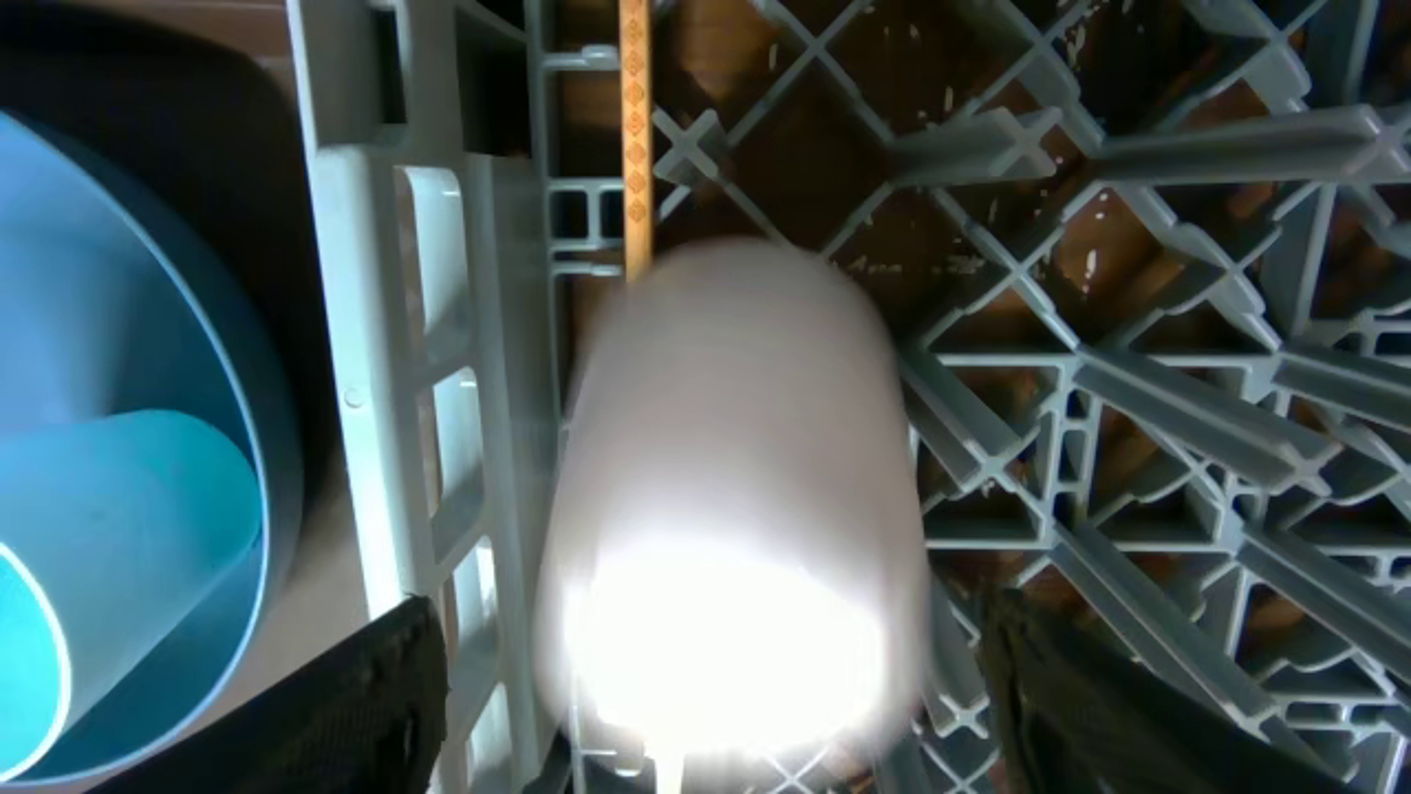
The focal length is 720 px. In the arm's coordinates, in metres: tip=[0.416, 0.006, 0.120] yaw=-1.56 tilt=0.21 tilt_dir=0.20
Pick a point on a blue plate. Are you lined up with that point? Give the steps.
Blue plate: at (128, 323)
Going straight down, the gripper lands at: (717, 420)
Error right in the image ≈ -0.183 m
Error up in the image ≈ 0.027 m
Image right, in the arm's axes = (cos(yaw), sin(yaw)) = (cos(-1.56), sin(-1.56)) = (0.011, -1.000)
Image up, in the arm's axes = (-sin(yaw), cos(yaw)) = (1.000, 0.011)
Move = error right × image right + error up × image up = -0.183 × (0.011, -1.000) + 0.027 × (1.000, 0.011) = (0.025, 0.183) m
New position = tip + move = (0.416, 0.006) + (0.025, 0.183) = (0.441, 0.189) m
Distance to move = √(0.025² + 0.183²) = 0.185 m
Lined up (within 0.02 m)? 0.185 ≥ 0.02, so no
